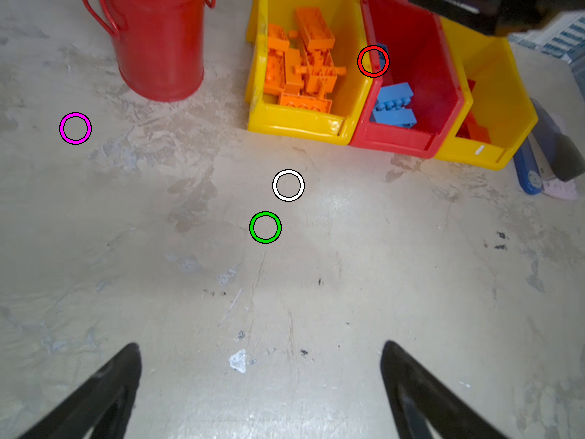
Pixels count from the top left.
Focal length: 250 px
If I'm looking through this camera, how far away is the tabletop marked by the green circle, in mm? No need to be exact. approx. 260mm
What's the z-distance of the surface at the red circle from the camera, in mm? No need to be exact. approx. 263mm
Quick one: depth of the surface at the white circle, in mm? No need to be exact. approx. 283mm
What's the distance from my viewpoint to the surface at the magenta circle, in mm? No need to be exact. approx. 212mm
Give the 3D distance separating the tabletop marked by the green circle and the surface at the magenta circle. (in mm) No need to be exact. approx. 209mm
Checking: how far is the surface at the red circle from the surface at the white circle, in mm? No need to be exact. approx. 147mm
